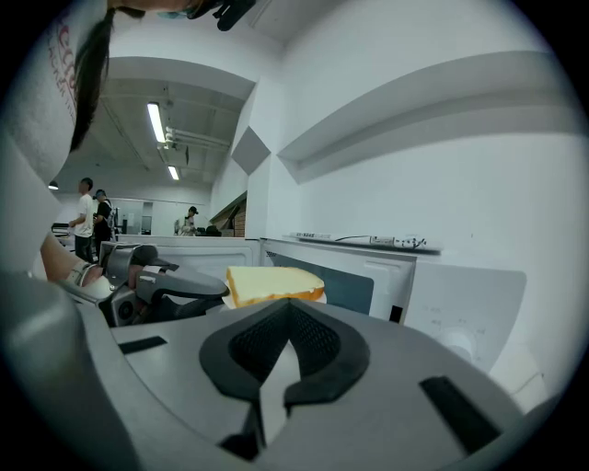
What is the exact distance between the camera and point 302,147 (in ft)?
2.184

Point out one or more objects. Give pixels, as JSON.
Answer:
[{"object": "bread", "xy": [273, 283]}]

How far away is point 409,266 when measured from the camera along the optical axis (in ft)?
0.379

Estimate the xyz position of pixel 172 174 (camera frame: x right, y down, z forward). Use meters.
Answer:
(-4.442, -2.115, 3.897)

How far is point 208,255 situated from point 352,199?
54.2cm

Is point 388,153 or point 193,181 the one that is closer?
point 388,153

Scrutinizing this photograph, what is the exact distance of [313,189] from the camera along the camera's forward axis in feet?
2.381

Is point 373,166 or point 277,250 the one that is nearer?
point 277,250

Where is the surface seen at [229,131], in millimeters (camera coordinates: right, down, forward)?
(-1429, -2236, 2513)

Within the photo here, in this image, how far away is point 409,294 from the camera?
9.5 centimetres

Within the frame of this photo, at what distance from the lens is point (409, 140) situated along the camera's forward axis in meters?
0.341

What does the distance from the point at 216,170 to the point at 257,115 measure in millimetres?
4354

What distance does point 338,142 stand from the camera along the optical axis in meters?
0.587

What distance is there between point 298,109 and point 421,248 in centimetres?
82.2

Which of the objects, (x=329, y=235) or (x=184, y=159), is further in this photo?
(x=184, y=159)

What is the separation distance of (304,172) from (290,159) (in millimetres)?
123

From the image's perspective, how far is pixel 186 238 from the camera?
0.856 ft

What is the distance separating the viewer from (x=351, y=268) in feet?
0.561
